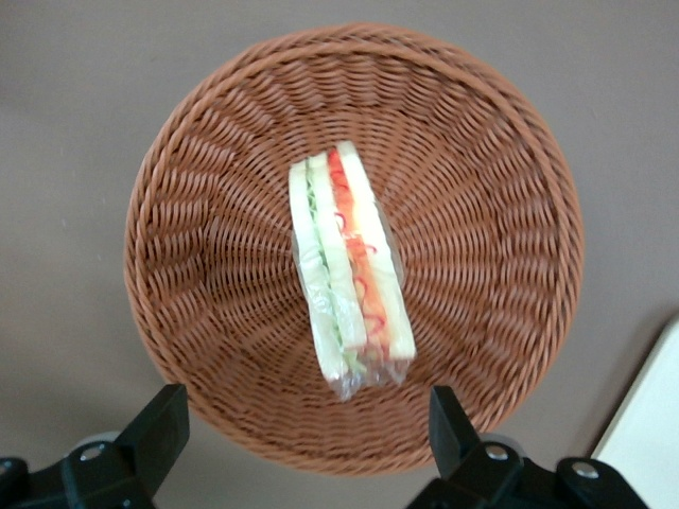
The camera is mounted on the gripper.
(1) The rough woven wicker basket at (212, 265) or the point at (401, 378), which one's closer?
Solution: The point at (401, 378)
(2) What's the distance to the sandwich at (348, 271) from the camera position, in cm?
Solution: 20.7 centimeters
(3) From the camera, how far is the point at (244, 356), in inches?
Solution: 12.6 inches
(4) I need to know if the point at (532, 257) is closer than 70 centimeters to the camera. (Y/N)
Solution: Y
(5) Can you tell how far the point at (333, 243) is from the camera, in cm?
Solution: 21.4 centimeters
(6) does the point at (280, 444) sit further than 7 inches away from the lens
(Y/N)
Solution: Y
